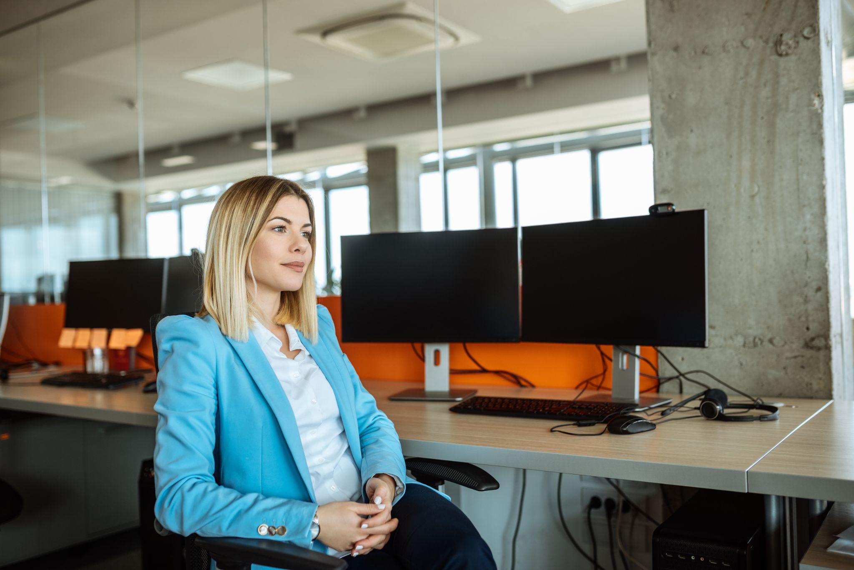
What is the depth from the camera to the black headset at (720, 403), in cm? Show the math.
Opposite edges: (663, 410), (777, 419)
Real size across the line of sight ≈ 29.6 cm
Size in pixels = √((777 - 663)² + (419 - 410)²) = 114 px
Focal length ≈ 680 px
Distance = focal length · real size / size in pixels = 680 · 29.6 / 114 = 176.6 cm
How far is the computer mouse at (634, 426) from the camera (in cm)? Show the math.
Opposite edges: (606, 425), (656, 425)
Real size across the line of sight ≈ 12.1 cm
Size in pixels = 656 - 606 = 50 px
Distance = focal length · real size / size in pixels = 680 · 12.1 / 50 = 164.6 cm
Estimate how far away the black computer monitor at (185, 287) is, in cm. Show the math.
Opposite edges: (184, 255), (183, 313)
Real size across the line of sight ≈ 26.3 cm
Size in pixels = √((184 - 183)² + (313 - 255)²) = 58 px
Distance = focal length · real size / size in pixels = 680 · 26.3 / 58 = 308.3 cm
